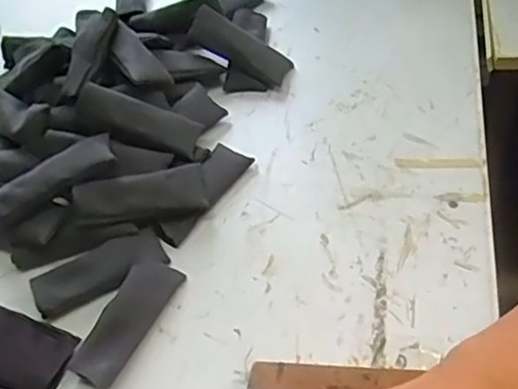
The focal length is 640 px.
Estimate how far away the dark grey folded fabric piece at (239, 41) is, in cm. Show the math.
Opposite edges: (193, 19), (285, 78)
Real size ≈ 11.0 cm
Size in pixels = √((285 - 193)² + (78 - 19)²) = 109 px
Depth = focal length × real size / size in pixels = 640 × 11.0 / 109 = 64.6 cm
